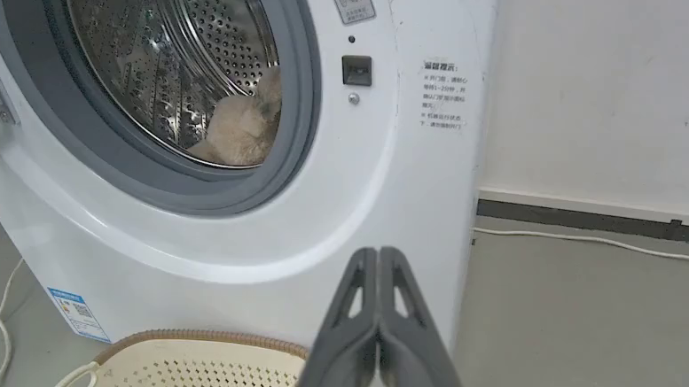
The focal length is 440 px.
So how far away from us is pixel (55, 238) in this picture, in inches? 22.4 in
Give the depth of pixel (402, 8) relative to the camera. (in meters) 0.286 m
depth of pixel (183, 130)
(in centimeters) 61.4 cm
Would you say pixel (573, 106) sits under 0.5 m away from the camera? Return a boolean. false
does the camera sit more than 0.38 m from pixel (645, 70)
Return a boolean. true
